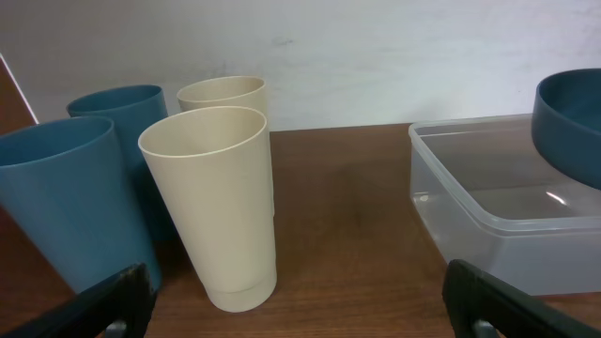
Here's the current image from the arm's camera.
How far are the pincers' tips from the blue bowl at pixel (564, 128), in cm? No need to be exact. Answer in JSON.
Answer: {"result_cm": 25}
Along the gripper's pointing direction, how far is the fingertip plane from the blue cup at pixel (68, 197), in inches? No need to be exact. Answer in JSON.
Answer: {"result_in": 4}
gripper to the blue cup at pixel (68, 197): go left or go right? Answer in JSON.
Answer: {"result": "left"}
